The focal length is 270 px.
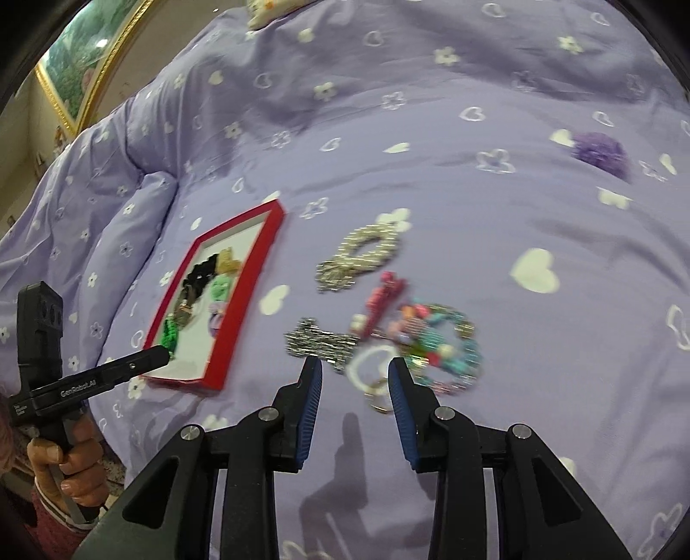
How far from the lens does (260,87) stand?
1.351 feet

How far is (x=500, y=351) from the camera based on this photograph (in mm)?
146

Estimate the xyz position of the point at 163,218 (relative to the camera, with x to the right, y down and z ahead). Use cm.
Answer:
(-59.4, -24.5, 66.4)

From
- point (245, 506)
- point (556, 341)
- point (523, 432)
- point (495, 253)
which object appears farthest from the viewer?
point (495, 253)

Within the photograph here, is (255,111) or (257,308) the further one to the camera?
(255,111)

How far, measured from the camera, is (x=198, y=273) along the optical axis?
373 mm

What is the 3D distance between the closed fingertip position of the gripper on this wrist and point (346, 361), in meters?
0.06

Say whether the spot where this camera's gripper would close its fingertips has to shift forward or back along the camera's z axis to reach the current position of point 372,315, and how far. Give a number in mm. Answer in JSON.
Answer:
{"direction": "forward", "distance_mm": 69}

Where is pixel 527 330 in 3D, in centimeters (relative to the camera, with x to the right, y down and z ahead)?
(11.6, 2.3, 14.5)

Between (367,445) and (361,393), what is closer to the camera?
(367,445)

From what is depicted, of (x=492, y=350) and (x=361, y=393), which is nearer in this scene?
(x=492, y=350)

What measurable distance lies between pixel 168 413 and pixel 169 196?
0.73m

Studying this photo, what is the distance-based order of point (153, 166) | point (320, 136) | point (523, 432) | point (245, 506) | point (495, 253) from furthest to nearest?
point (153, 166) → point (320, 136) → point (495, 253) → point (523, 432) → point (245, 506)

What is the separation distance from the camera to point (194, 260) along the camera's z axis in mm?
438

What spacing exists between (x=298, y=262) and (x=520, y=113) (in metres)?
0.39

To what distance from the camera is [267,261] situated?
33.0cm

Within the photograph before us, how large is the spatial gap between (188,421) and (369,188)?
0.34 meters

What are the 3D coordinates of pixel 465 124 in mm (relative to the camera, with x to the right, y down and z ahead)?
(167, -248, 301)

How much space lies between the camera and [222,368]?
0.23 meters

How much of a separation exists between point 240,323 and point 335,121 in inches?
16.07

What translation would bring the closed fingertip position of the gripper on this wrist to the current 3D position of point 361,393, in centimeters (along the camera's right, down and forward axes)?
(0.6, 2.9, 4.1)

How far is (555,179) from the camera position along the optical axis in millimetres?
190

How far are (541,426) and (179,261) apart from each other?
0.63 metres

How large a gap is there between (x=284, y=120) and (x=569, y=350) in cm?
59.4

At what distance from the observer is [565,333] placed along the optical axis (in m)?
0.13

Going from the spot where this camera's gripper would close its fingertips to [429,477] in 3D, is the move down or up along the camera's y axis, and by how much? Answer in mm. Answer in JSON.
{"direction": "down", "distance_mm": 63}

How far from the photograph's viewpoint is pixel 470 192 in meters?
0.23
